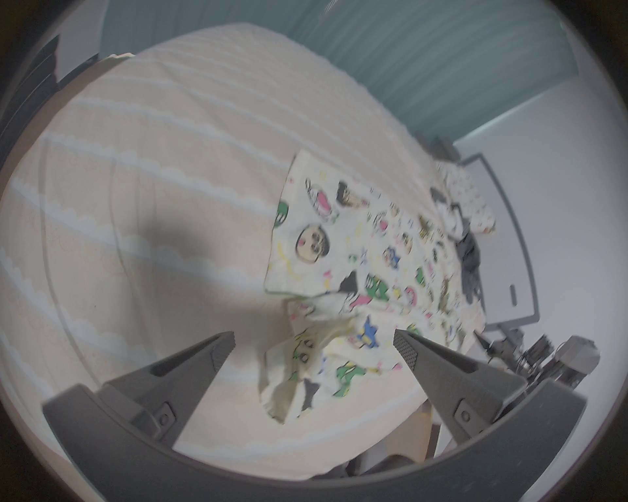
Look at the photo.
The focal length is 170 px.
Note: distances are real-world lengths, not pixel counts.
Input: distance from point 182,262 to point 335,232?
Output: 6.4 inches
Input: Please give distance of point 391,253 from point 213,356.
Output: 11.5 inches
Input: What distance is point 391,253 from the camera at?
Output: 11.2 inches
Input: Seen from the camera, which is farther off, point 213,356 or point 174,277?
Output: point 174,277
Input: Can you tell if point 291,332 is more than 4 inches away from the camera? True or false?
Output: true
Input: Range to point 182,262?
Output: 4.5 inches
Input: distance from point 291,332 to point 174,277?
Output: 4.4 inches
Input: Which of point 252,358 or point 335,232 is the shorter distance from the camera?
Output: point 252,358
